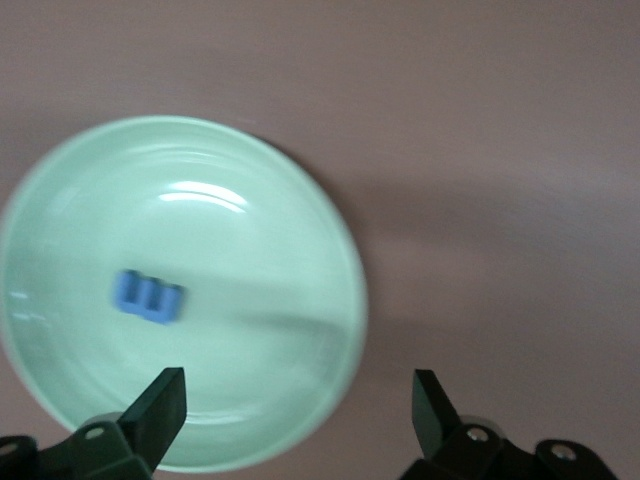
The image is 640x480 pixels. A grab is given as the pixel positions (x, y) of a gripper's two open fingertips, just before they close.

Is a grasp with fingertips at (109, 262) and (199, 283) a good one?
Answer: No

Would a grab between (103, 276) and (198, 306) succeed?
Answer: Yes

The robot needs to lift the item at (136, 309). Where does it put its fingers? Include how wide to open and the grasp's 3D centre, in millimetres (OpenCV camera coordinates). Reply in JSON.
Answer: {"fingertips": [[106, 288], [194, 310]], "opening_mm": 54, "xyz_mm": [-101, 32, 225]}

